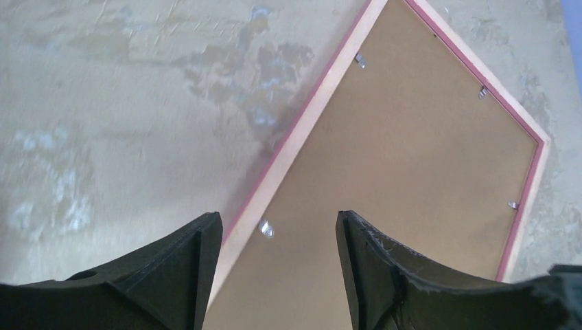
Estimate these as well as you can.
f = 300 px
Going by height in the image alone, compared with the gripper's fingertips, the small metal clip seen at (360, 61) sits higher.
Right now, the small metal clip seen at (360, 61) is 9.0 inches from the gripper tips.
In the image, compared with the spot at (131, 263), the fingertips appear higher.
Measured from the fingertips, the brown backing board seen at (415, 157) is 9.4 inches away.
